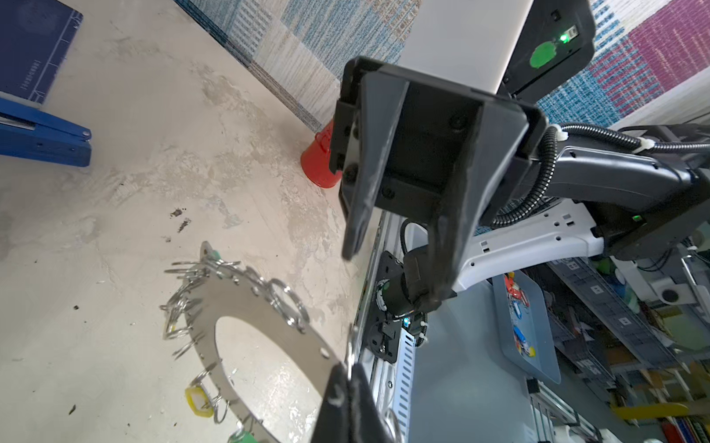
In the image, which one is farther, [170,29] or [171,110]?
[170,29]

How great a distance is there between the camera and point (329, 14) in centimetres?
57.2

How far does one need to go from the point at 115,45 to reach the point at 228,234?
1.102 feet

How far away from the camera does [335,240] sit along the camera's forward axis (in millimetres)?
553

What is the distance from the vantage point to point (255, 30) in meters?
0.627

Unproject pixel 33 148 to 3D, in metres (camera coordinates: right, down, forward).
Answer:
(-0.346, -0.074, 0.302)

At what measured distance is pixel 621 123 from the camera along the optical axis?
0.571 meters

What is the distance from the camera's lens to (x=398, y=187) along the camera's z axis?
15.9 cm

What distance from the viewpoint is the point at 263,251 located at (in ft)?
1.458

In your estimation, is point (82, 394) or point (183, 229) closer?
point (82, 394)

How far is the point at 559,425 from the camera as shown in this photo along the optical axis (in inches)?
30.00

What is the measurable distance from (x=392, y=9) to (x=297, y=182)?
35.3cm

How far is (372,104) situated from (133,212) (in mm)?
365

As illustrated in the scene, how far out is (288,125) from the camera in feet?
2.033

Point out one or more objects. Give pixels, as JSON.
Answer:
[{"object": "keyring", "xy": [233, 301]}]

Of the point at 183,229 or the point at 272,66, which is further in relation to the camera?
the point at 272,66

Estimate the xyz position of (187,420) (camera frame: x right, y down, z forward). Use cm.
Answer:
(-17.0, 18.8, 30.2)

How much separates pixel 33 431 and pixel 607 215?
0.596 meters
